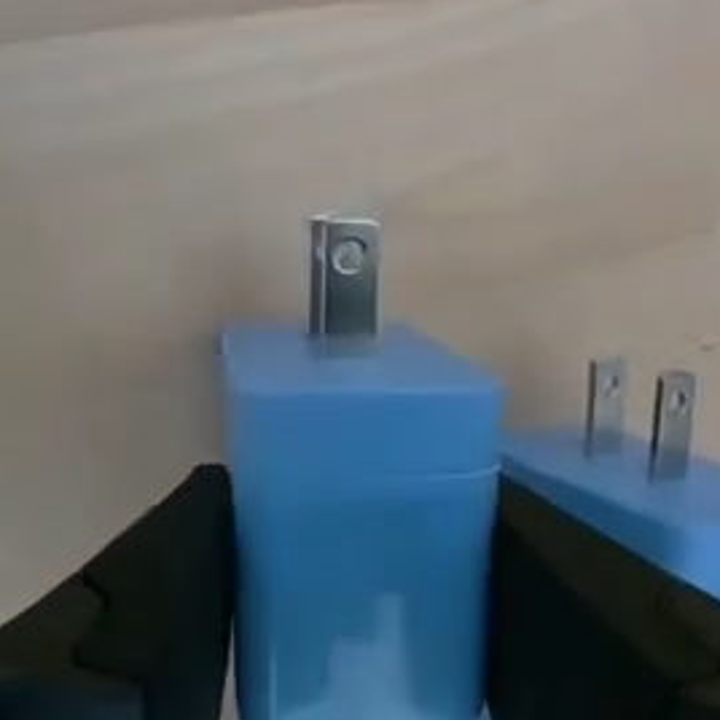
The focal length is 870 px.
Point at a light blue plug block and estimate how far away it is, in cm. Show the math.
Pixel: (366, 428)
Edges: (240, 577), (487, 577)
Size in pixels = 487 - 240 = 247 px
Actual size ≈ 2.5 cm
Depth = focal length · actual size / size in pixels = 870 · 2.5 / 247 = 8.8 cm
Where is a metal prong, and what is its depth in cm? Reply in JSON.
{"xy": [675, 385], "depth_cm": 15.3}
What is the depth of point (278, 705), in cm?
8.7
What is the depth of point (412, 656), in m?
0.088
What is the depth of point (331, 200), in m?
0.132
